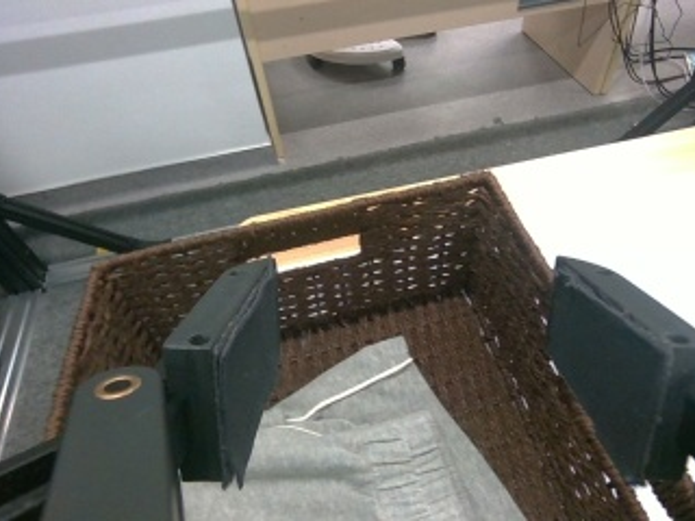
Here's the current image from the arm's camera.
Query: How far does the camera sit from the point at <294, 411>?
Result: About 0.314m
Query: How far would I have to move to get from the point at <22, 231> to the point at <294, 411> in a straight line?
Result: About 1.456m
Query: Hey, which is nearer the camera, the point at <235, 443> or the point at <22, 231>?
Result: The point at <235, 443>
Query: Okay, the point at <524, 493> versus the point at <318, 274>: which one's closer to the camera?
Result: The point at <524, 493>
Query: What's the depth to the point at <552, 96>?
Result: About 1.681m
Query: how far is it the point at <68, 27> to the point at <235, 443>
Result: About 1.427m
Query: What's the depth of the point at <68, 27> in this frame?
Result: About 1.188m
